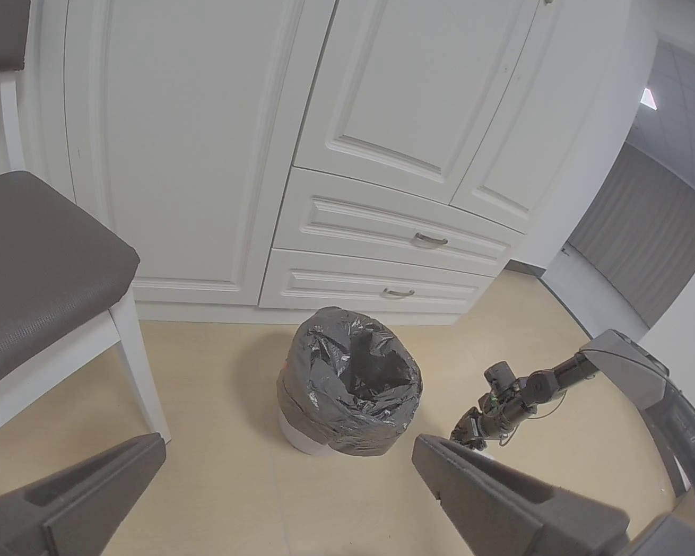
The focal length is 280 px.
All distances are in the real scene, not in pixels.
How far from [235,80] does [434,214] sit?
51.7 cm

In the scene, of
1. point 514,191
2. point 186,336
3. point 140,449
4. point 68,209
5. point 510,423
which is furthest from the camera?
point 514,191

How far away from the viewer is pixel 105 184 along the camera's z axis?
0.357 metres

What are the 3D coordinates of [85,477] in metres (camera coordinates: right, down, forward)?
(-0.063, 0.050, 0.037)

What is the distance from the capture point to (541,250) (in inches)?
79.92

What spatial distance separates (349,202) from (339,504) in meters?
0.619

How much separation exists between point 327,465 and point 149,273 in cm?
57.3

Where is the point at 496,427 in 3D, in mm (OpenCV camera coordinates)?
(316, 291, 489)

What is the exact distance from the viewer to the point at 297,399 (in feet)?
1.224

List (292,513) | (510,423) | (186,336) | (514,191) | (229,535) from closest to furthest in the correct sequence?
(229,535), (292,513), (510,423), (186,336), (514,191)

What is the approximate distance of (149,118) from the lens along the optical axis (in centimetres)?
33.1

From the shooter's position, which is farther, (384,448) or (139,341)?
(384,448)

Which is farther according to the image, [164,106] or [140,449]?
[164,106]

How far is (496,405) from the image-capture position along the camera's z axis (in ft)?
1.645

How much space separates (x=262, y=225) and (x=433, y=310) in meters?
0.671

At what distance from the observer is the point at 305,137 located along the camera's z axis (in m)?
0.455

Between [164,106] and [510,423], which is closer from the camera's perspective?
[164,106]

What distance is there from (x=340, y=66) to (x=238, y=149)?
0.220 m

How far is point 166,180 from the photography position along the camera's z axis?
0.403 metres

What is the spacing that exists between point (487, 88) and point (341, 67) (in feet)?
1.055

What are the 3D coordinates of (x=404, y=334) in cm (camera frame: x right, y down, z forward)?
(19.9, 19.2, 94.6)

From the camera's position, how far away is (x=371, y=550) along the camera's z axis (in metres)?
0.387

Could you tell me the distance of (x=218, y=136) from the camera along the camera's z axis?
0.397m
